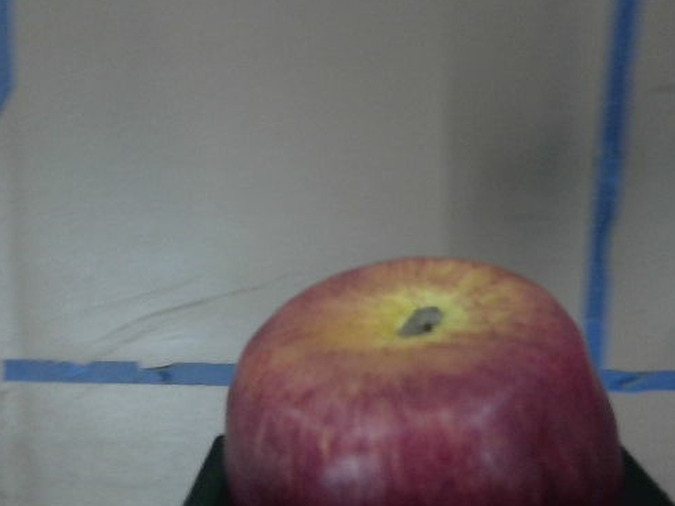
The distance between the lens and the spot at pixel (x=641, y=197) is 25.0 cm.
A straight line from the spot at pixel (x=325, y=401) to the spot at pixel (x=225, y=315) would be 15.4 cm long.
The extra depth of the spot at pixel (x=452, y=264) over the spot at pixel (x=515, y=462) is 5.1 cm.
